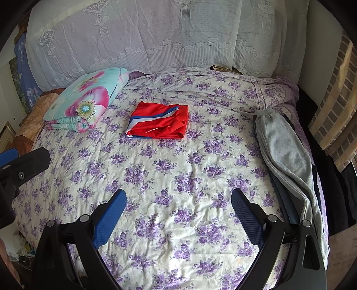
- distance from camera to the folded quilt near x=84, y=105: 45.1 centimetres
- the bed near x=178, y=178 camera depth: 39.0 centimetres
- depth reading for the spot at x=78, y=175: 37.5 centimetres
